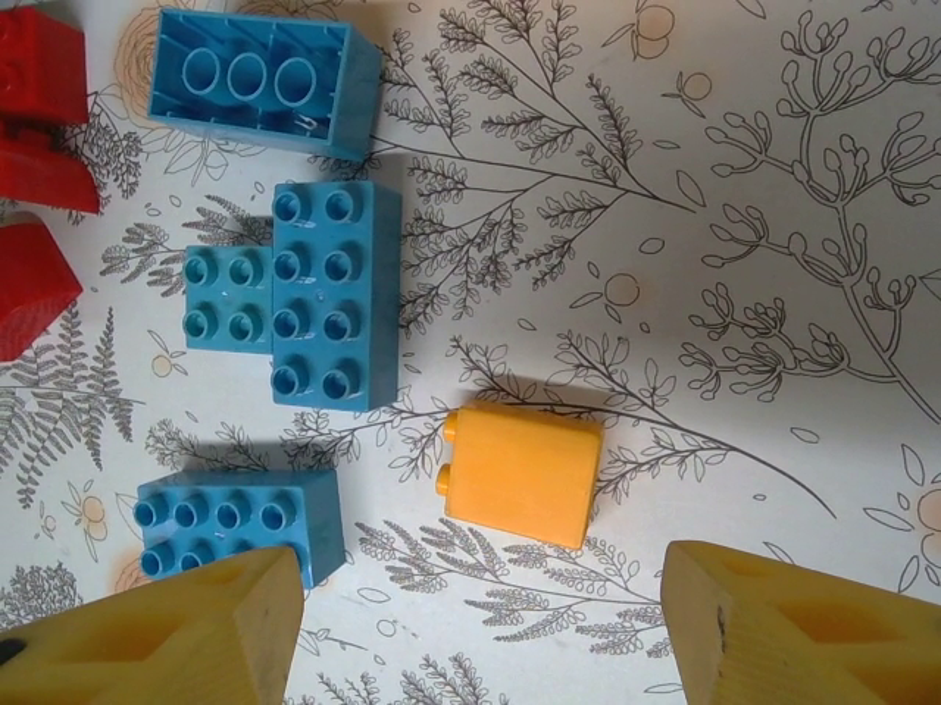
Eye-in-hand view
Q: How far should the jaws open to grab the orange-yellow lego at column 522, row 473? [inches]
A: 1.5 inches
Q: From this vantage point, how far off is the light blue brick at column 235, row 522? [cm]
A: 17.4 centimetres
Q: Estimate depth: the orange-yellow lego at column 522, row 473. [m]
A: 0.151 metres
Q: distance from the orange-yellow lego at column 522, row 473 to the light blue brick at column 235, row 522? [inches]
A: 3.6 inches
